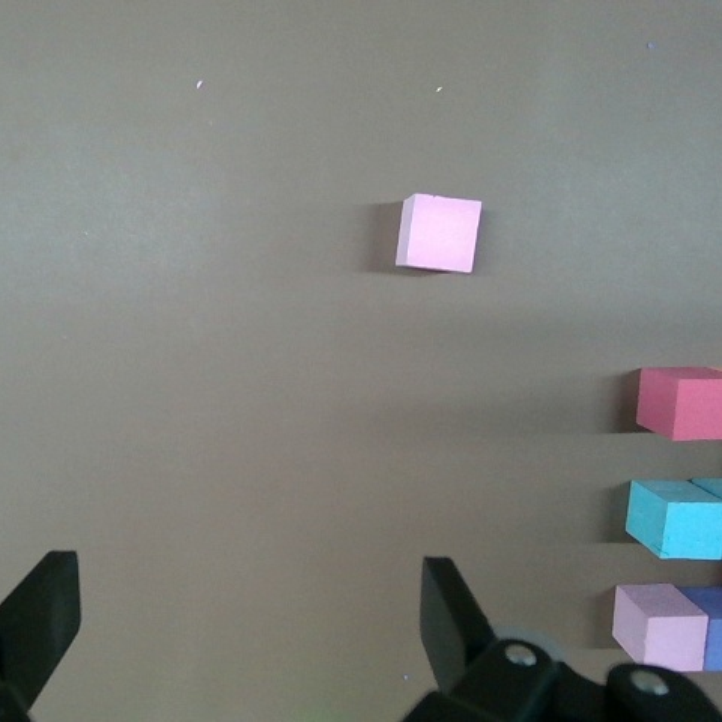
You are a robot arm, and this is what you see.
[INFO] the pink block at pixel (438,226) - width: 6.6 cm.
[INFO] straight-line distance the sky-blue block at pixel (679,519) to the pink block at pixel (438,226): 36.8 cm.
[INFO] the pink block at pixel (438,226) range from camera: 51.3 cm.
